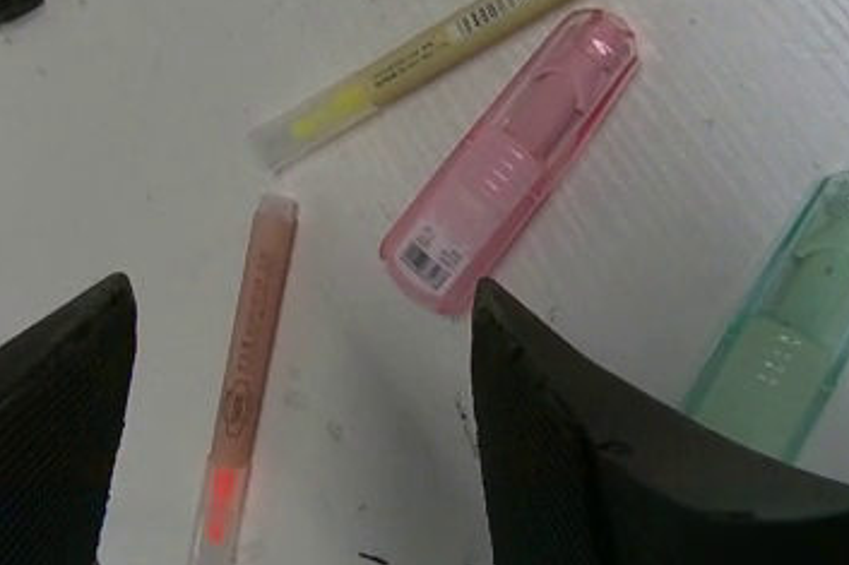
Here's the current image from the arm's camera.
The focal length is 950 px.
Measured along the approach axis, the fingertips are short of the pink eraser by 6.9 centimeters.
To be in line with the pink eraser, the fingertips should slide 4.7 centimeters to the right.
